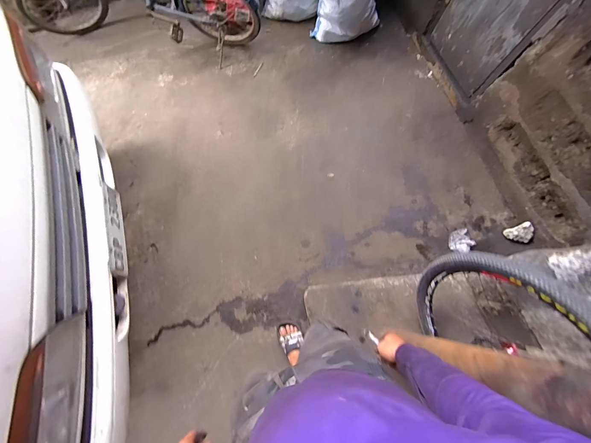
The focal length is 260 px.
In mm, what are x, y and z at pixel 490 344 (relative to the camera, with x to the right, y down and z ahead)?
(611, 384, 826)

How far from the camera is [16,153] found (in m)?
0.73

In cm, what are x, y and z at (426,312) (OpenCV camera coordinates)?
(54.8, 37.9, 110.2)

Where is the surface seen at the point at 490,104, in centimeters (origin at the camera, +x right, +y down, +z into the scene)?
(105.4, -63.4, 142.8)

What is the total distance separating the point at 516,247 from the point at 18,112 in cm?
216.1

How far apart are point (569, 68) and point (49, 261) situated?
197.4 cm

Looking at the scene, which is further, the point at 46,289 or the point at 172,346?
the point at 172,346

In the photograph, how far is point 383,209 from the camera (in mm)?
1503

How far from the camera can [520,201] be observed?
1449 millimetres

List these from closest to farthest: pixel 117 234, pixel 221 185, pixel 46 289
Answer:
pixel 46 289, pixel 117 234, pixel 221 185

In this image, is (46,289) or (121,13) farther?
(121,13)

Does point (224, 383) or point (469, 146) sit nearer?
point (224, 383)

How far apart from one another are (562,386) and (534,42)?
1429 mm

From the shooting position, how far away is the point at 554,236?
1329 millimetres

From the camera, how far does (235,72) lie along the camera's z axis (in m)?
1.77

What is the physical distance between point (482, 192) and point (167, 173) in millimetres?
1862

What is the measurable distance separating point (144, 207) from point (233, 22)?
1.28 metres

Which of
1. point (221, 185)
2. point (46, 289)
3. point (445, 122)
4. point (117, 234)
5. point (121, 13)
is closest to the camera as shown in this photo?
point (46, 289)

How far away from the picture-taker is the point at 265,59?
1773 mm

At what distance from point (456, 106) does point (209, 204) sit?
160.3 cm

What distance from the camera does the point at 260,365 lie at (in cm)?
125.3

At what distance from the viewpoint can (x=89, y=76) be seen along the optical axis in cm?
175.4

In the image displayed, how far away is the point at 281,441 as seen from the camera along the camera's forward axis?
29.7cm
